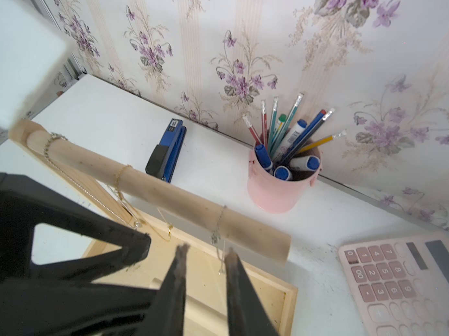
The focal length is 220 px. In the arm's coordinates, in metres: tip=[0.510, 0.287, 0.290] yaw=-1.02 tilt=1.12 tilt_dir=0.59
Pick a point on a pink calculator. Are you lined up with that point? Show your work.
Pink calculator: pixel (418, 290)
Where the gripper would land if lowered straight down: (215, 303)
Offset right in the picture ≈ 0.273 m
Offset up in the picture ≈ 0.014 m
Picture right, in the arm's axes = (cos(yaw), sin(yaw)) = (cos(-1.02), sin(-1.02)) = (0.523, -0.852)
Picture up, in the arm's axes = (-sin(yaw), cos(yaw)) = (0.852, 0.523)
Move = offset right * picture right + offset up * picture up = 0.273 * (0.523, -0.852) + 0.014 * (0.852, 0.523) = (0.155, -0.225) m
New position = tip + move = (0.510, 0.287) + (0.155, -0.225) = (0.665, 0.062) m
Length of the move = sqrt(0.155^2 + (-0.225)^2) = 0.273 m
Lined up (within 0.02 m)? 0.273 >= 0.02, so no
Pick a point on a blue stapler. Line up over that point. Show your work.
Blue stapler: pixel (164, 158)
Where the gripper would land if lowered straight down: (215, 303)
Offset right in the picture ≈ -0.086 m
Offset up in the picture ≈ 0.198 m
Picture right, in the arm's axes = (cos(yaw), sin(yaw)) = (cos(-1.02), sin(-1.02)) = (0.523, -0.852)
Picture up, in the arm's axes = (-sin(yaw), cos(yaw)) = (0.852, 0.523)
Move = offset right * picture right + offset up * picture up = -0.086 * (0.523, -0.852) + 0.198 * (0.852, 0.523) = (0.124, 0.177) m
New position = tip + move = (0.510, 0.287) + (0.124, 0.177) = (0.634, 0.464) m
Length of the move = sqrt(0.124^2 + 0.177^2) = 0.216 m
Lined up before moving (within 0.02 m)? 0.216 >= 0.02, so no
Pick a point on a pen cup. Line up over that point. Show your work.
Pen cup: pixel (274, 193)
Where the gripper would land if lowered straight down: (215, 303)
Offset right in the picture ≈ 0.093 m
Offset up in the picture ≈ 0.124 m
Picture right, in the arm's axes = (cos(yaw), sin(yaw)) = (cos(-1.02), sin(-1.02)) = (0.523, -0.852)
Picture up, in the arm's axes = (-sin(yaw), cos(yaw)) = (0.852, 0.523)
Move = offset right * picture right + offset up * picture up = 0.093 * (0.523, -0.852) + 0.124 * (0.852, 0.523) = (0.154, -0.014) m
New position = tip + move = (0.510, 0.287) + (0.154, -0.014) = (0.664, 0.273) m
Length of the move = sqrt(0.154^2 + (-0.014)^2) = 0.155 m
Lined up before moving (within 0.02 m)? 0.155 >= 0.02, so no
